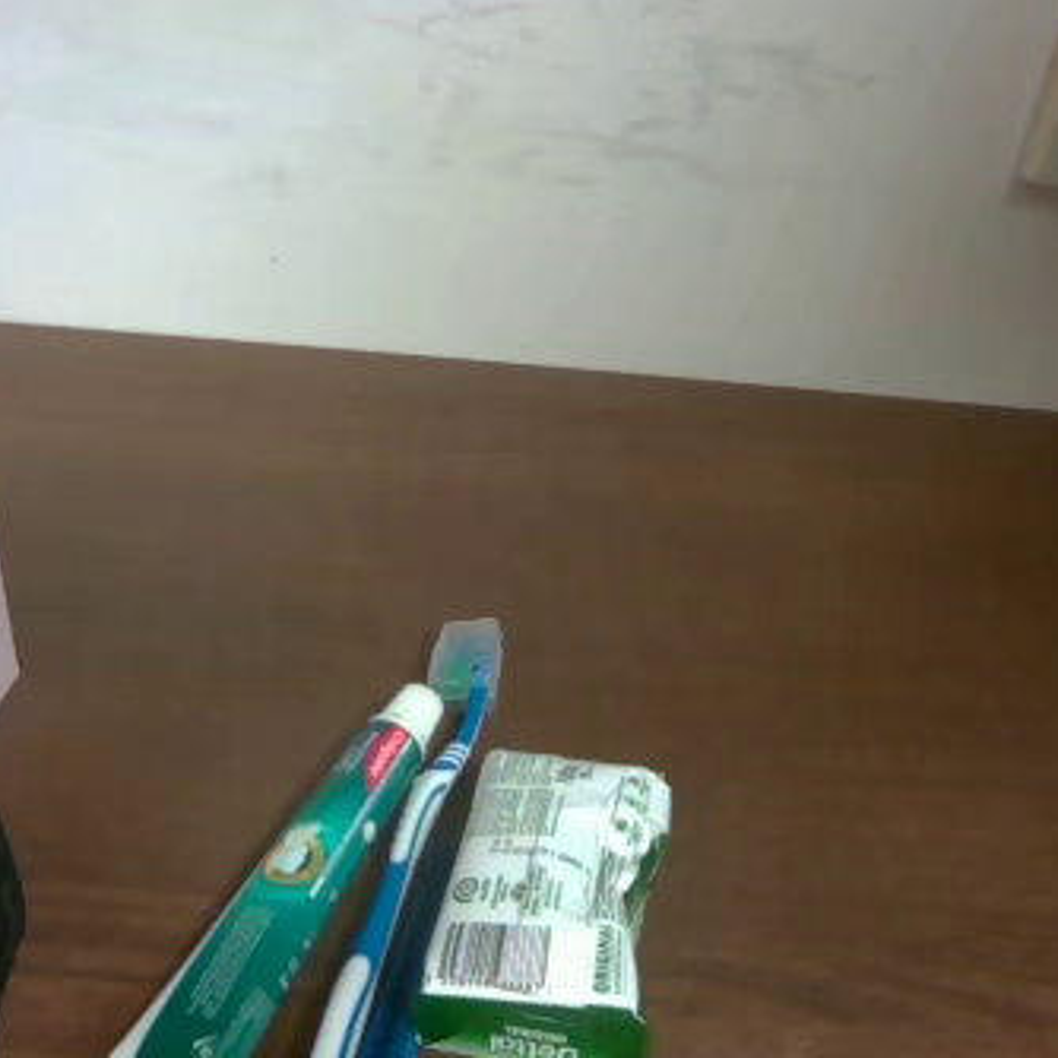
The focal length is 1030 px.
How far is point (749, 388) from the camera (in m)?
0.642
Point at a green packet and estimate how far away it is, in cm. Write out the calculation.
Location: (530, 974)
Opposite edges: (446, 898), (641, 917)
Apparent span = sqrt((641 - 446)**2 + (917 - 898)**2) = 196 px
Actual span ~ 4.9 cm
Distance = focal length * actual span / apparent span = 1030 * 4.9 / 196 = 25.8 cm
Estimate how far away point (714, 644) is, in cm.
40.8
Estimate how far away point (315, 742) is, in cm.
33.7
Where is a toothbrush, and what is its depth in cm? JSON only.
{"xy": [467, 657], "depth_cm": 36.2}
